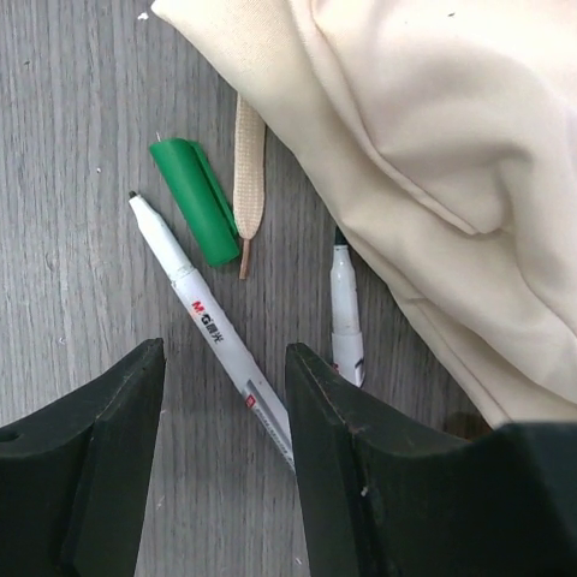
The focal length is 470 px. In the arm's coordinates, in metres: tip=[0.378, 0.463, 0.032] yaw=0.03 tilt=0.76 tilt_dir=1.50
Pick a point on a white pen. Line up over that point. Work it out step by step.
White pen: at (186, 281)
Where the gripper would land: (222, 347)
Error right in the image: about -0.011 m
Error up in the image: about 0.021 m
Image right, in the arm's axes = (cos(yaw), sin(yaw)) = (cos(0.03), sin(0.03)) = (1.000, 0.030)
Image up, in the arm's axes = (-sin(yaw), cos(yaw)) = (-0.030, 1.000)
Move = error right * image right + error up * image up = -0.011 * (1.000, 0.030) + 0.021 * (-0.030, 1.000) = (-0.012, 0.021) m
New position = tip + move = (0.378, 0.463) + (-0.012, 0.021) = (0.366, 0.484) m
Distance to move = sqrt((-0.012)^2 + 0.021^2) = 0.024 m
Lined up before moving (within 0.02 m)? 0.024 >= 0.02, so no
